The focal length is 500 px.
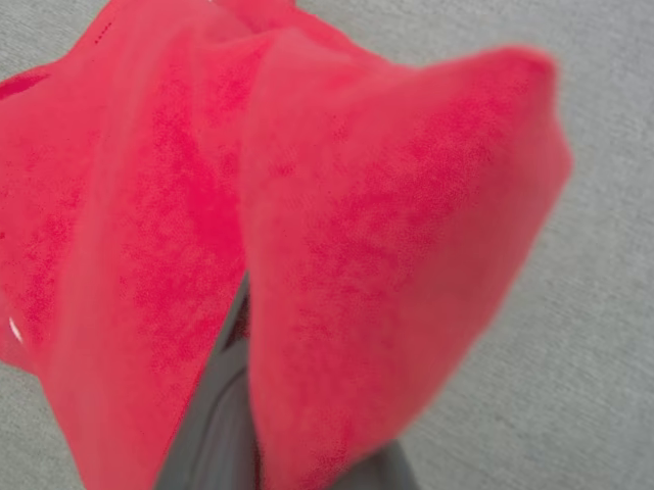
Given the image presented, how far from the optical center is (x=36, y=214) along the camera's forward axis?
159mm

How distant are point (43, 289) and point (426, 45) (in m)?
0.18

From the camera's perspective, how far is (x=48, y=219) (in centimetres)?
15.8

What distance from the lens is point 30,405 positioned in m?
0.20

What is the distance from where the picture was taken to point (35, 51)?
0.723 feet

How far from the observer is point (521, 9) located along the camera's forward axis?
0.23m

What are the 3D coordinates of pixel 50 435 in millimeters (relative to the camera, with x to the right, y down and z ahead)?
(-115, 80, 197)

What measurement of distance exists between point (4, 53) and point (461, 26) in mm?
211

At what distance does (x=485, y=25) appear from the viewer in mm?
230

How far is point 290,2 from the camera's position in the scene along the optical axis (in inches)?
8.67

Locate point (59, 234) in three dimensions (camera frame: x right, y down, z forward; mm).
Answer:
(-88, -4, 157)

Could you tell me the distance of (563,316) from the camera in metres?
0.21

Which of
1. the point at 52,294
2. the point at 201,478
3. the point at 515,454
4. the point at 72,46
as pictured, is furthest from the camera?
the point at 72,46

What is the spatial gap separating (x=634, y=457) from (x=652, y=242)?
8.5cm

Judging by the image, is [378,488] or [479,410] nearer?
[378,488]

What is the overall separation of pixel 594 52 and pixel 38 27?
0.837 feet

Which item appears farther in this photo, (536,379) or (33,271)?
(536,379)
